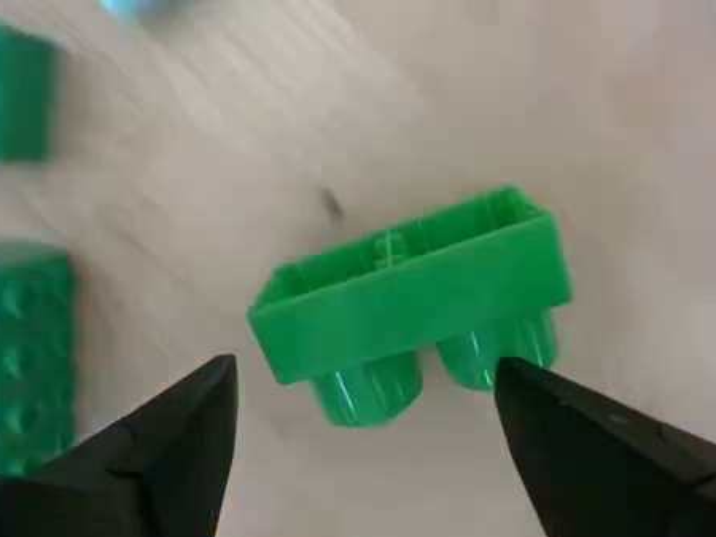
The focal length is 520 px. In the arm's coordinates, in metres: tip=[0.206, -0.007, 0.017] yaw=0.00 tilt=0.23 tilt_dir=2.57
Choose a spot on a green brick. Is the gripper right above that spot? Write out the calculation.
Green brick: pixel (416, 325)
Spot straight below the gripper: (375, 370)
Error right in the picture ≈ 0.008 m
Error up in the picture ≈ 0.012 m
Picture right, in the arm's axes = (cos(yaw), sin(yaw)) = (cos(0.00), sin(0.00)) = (1.000, 0.000)
Picture up, in the arm's axes = (-sin(yaw), cos(yaw)) = (0.000, 1.000)
Move = error right × picture right + error up × picture up = 0.008 × (1.000, 0.000) + 0.012 × (0.000, 1.000) = (0.008, 0.012) m
Goal = tip + move = (0.206, -0.007) + (0.008, 0.012) = (0.214, 0.005) m
Length of the move = √(0.008² + 0.012²) = 0.014 m
Lined up (within 0.02 m)? 0.014 < 0.02, so yes
